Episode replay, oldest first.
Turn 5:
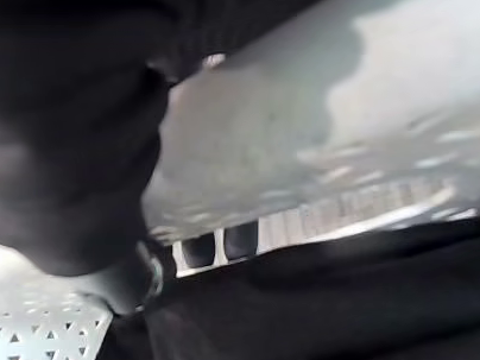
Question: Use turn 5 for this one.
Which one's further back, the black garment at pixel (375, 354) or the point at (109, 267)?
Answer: The black garment at pixel (375, 354).

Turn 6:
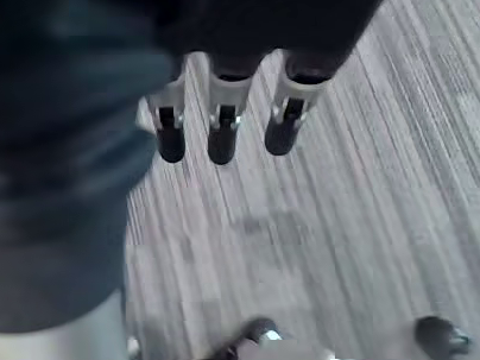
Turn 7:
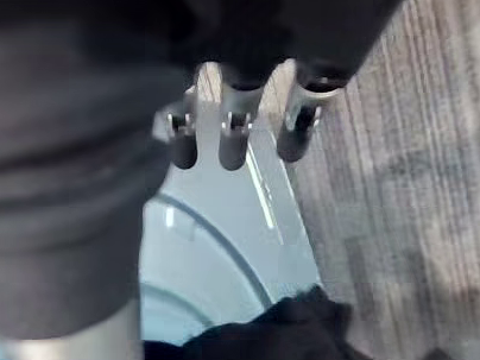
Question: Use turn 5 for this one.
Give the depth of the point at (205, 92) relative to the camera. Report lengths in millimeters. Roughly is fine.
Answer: Approximately 73 millimeters.

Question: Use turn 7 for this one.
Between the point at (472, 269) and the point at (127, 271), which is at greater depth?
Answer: The point at (472, 269).

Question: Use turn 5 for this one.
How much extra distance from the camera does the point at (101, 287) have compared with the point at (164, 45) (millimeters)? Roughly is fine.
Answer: Approximately 33 millimeters.

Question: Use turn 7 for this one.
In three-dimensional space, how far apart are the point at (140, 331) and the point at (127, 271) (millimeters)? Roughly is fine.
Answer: Approximately 18 millimeters.

